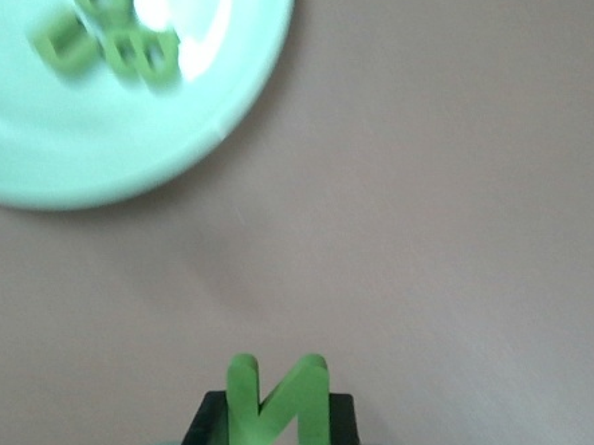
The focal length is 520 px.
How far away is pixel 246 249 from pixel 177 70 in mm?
85

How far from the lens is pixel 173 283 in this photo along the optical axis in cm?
23.8

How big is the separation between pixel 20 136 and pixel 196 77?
0.081 metres

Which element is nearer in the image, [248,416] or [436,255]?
[248,416]

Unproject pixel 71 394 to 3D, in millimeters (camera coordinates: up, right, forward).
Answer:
(-80, -104, 238)

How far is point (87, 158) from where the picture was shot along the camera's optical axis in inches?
8.81

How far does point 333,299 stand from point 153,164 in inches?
3.89

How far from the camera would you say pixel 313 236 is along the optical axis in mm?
239

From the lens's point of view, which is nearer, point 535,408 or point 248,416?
point 248,416

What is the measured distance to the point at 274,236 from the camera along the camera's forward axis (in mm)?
239

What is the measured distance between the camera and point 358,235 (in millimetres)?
239

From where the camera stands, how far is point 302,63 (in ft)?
0.781

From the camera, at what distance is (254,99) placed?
0.779ft

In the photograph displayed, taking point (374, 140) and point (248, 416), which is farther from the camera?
point (374, 140)

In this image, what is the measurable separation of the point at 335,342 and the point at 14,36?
0.198 m

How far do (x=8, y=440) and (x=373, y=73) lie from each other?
238 millimetres

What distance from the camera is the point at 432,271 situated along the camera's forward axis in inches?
9.43

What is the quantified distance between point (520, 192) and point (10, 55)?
0.783 feet

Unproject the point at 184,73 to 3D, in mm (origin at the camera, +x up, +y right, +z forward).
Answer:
(66, -50, 234)

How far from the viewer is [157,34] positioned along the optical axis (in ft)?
0.755

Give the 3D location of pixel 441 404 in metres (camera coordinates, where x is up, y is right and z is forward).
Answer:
(-0.086, 0.068, 0.240)
